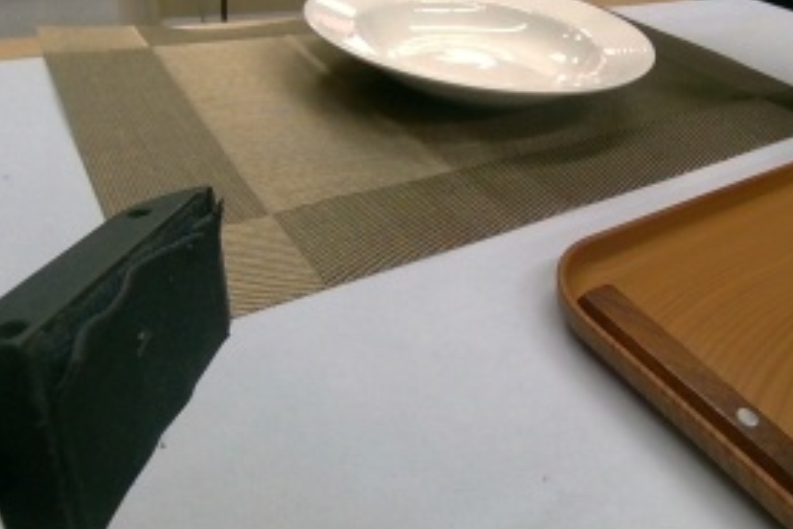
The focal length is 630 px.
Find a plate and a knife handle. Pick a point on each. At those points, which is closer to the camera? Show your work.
Plate: at (492, 44), depth ≈ 43.7 cm
Knife handle: at (762, 447), depth ≈ 16.5 cm
Comparison: 16.5 < 43.7
Closer to the camera: knife handle
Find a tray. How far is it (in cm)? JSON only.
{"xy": [699, 288], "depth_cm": 23.9}
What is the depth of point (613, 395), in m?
0.193
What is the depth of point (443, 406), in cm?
18.2
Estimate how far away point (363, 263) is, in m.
0.232
